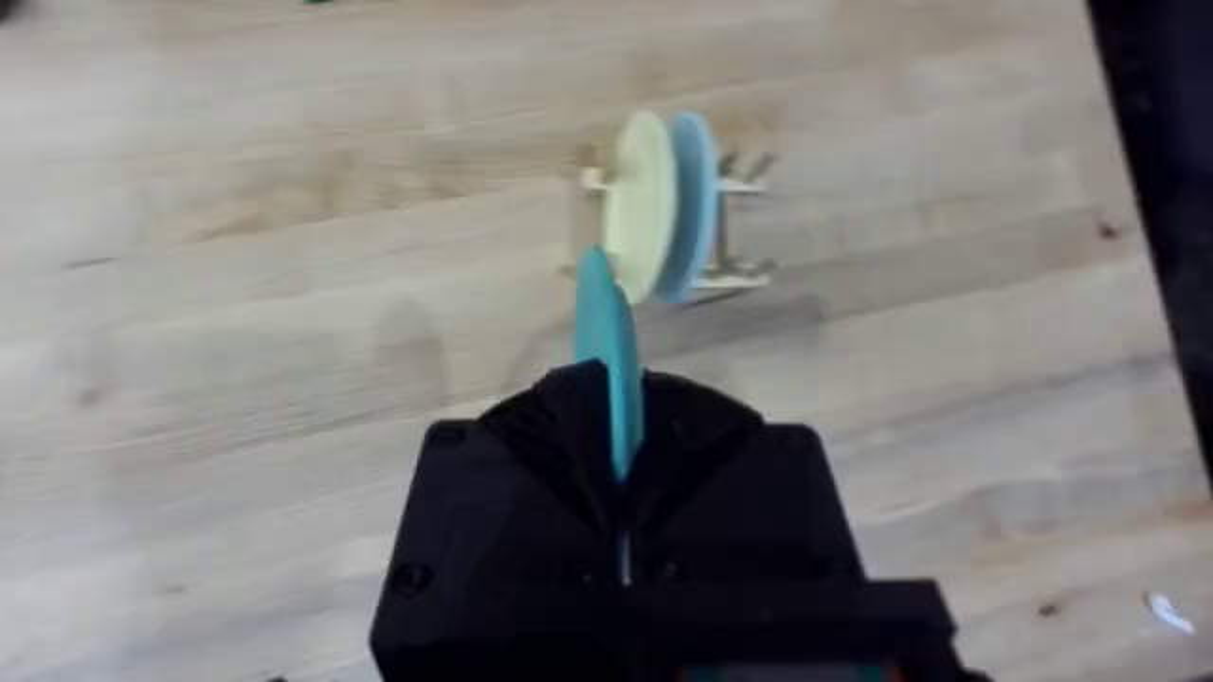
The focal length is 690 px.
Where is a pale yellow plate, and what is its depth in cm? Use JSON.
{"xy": [641, 196], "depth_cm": 40.7}
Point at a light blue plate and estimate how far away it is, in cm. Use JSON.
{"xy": [692, 141], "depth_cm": 39.1}
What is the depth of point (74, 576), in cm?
42.0
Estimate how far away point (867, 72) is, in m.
0.52
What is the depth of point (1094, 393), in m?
0.52
